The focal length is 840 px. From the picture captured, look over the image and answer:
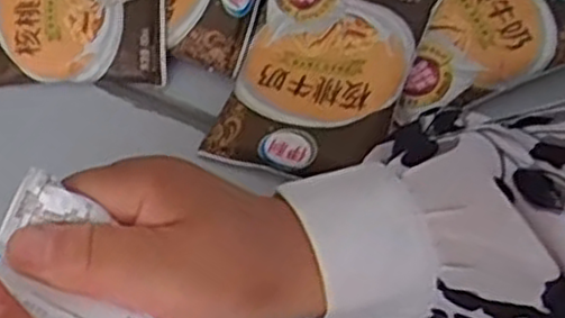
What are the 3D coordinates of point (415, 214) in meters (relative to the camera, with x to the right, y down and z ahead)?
(0.054, 0.022, 0.342)

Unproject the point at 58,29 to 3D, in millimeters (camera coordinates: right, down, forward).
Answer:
(-129, -75, 478)

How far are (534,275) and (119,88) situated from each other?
25.8 centimetres

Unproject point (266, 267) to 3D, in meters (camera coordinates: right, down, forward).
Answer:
(-0.006, 0.041, 0.317)

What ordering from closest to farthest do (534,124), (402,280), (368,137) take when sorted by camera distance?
(402,280)
(534,124)
(368,137)

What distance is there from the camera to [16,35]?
18.92 inches

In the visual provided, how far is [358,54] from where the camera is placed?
45.2 cm

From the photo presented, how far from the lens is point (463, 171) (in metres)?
0.349

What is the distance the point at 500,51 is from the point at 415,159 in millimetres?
133

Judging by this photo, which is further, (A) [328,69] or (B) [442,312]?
(A) [328,69]

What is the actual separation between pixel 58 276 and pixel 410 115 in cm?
23.3

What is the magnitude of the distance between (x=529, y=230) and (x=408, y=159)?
0.187ft

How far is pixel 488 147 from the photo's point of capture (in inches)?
13.90

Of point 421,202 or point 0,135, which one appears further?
point 0,135

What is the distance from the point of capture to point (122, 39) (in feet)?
1.576

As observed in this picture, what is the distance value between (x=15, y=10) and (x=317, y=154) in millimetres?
197

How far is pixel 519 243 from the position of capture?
0.344m

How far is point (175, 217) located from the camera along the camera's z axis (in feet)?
1.011

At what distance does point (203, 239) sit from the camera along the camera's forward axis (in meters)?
0.309

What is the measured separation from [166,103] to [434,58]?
0.507 feet

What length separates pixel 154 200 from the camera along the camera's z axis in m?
0.315

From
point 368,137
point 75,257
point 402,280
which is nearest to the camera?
point 75,257

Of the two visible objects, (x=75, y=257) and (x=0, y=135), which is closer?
(x=75, y=257)
